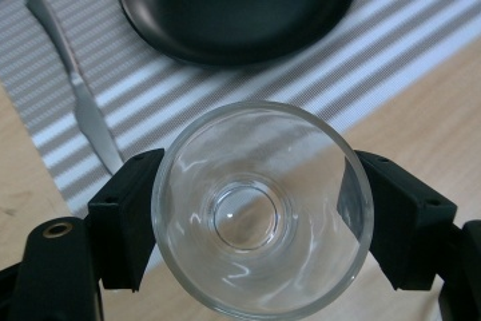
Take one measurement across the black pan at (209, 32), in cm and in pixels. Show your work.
Actual size ≈ 15.4 cm
Opposite edges: (138, 33), (326, 33)
Apparent size = 326 - 138 = 188 px
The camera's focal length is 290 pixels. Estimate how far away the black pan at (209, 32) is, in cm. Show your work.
Distance = focal length · actual size / apparent size = 290 · 15.4 / 188 = 23.8 cm
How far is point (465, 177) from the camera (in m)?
0.221
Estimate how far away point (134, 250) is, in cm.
7.7
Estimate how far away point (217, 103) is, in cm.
24.6
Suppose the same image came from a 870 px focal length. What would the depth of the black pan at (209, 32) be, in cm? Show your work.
Distance = focal length · actual size / apparent size = 870 · 15.4 / 188 = 71.3 cm
